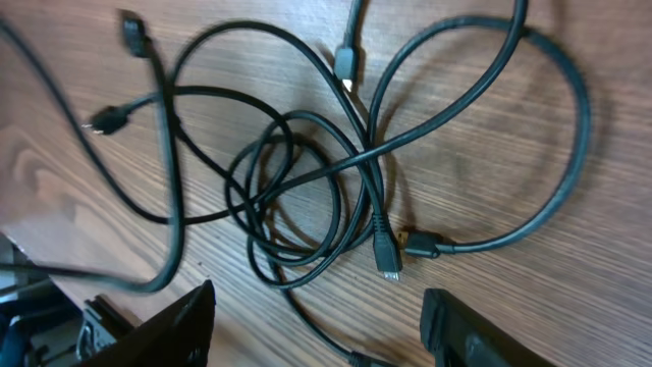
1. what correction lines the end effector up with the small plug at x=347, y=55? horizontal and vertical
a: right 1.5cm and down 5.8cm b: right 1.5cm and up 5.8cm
b
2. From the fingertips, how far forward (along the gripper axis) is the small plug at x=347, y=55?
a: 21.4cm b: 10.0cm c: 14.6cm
c
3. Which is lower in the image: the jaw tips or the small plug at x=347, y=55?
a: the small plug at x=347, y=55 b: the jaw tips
b
